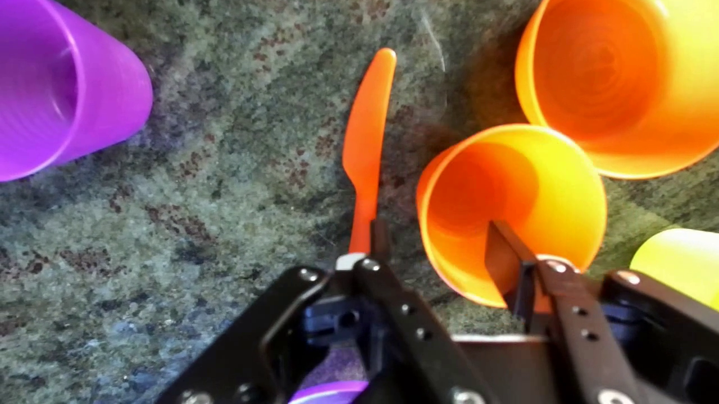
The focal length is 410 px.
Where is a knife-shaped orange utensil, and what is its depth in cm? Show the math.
Position in the image: (363, 135)
Opposite edges: (344, 147), (380, 151)
Apparent span = sqrt((380 - 344)**2 + (151 - 147)**2) = 36 px
Real span ~ 2.2 cm
Distance from the camera = focal length * real span / apparent span = 410 * 2.2 / 36 = 25.1 cm
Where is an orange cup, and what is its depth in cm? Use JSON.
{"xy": [515, 175], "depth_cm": 22.5}
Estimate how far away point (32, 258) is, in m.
0.25
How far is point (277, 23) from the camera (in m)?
0.23
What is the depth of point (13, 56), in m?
0.20
